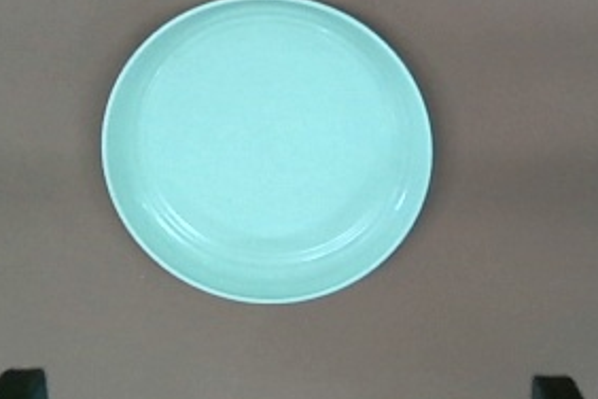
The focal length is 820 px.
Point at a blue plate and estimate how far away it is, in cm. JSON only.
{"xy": [268, 128], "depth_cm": 51.0}
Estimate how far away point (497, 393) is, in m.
0.570
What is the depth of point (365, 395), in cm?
57.1
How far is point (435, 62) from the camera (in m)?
0.503
